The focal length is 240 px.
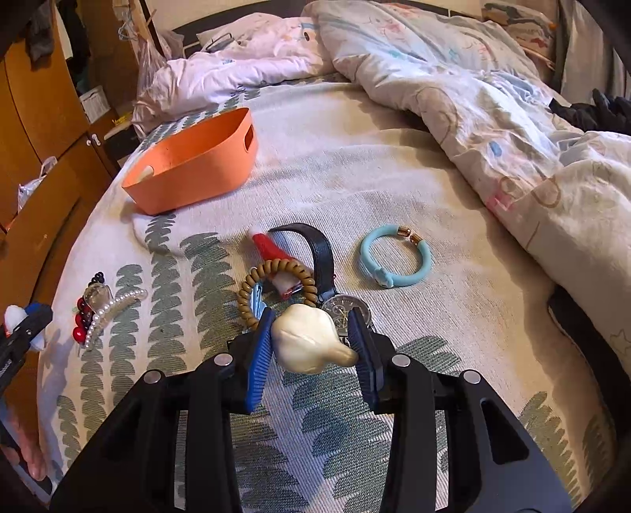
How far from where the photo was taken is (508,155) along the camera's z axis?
0.631 feet

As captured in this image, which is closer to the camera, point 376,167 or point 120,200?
point 376,167

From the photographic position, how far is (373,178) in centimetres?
26.2

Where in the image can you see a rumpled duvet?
[493,111]

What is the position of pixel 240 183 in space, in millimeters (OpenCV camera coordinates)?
(-87, -86, 284)

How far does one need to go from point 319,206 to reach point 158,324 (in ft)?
0.656

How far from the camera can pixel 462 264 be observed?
7.25 inches

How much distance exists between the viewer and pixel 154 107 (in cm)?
58.0

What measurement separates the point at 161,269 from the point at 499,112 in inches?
18.47

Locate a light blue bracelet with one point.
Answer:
(396, 259)

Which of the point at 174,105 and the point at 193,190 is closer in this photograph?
the point at 193,190

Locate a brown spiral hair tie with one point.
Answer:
[276,284]

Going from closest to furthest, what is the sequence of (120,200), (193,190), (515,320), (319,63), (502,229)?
1. (515,320)
2. (502,229)
3. (193,190)
4. (120,200)
5. (319,63)

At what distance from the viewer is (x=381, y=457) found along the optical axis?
0.335 ft

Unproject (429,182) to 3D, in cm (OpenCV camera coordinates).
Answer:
(13.2, -8.0, 24.5)

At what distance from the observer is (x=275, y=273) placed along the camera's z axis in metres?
0.177

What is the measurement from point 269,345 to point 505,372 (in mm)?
169

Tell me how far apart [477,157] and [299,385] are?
0.280m

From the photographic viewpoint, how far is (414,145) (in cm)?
30.1

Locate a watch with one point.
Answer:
(343,310)

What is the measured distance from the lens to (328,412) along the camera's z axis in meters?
0.123
